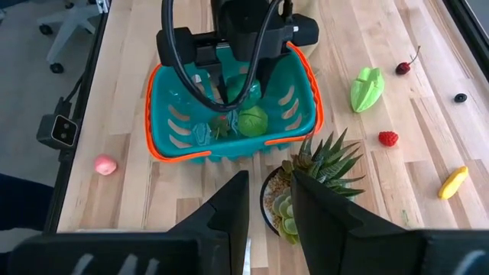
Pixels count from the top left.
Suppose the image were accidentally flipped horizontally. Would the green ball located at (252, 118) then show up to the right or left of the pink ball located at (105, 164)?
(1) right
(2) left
(2) left
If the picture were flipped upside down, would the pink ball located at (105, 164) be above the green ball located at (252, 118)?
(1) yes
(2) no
(1) yes
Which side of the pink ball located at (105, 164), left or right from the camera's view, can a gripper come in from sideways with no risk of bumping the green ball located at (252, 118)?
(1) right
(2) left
(2) left
